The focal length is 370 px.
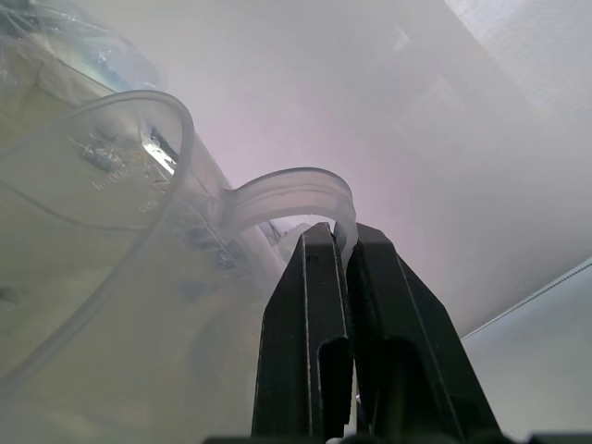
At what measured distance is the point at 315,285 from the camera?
0.221 feet

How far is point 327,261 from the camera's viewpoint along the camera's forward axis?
73 millimetres

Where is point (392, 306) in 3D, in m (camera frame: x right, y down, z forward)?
(0.018, 0.015, 0.064)

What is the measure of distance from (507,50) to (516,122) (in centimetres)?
10.9

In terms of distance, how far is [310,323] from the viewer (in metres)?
0.061

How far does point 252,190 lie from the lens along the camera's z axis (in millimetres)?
92

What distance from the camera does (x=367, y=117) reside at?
1.954 ft

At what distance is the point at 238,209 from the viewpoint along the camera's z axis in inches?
3.58

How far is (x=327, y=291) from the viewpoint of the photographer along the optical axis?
0.217ft

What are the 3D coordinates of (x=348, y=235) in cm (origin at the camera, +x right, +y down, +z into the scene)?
(1.2, 0.3, 8.1)

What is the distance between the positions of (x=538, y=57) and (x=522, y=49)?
25 mm

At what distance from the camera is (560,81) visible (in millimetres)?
487

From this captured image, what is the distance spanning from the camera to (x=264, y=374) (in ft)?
0.192

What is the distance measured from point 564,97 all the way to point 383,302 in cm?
59.2

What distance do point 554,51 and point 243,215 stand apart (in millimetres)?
563

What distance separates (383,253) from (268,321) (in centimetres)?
2.8

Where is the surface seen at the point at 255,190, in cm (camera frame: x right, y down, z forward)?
(-0.9, -0.8, 9.1)
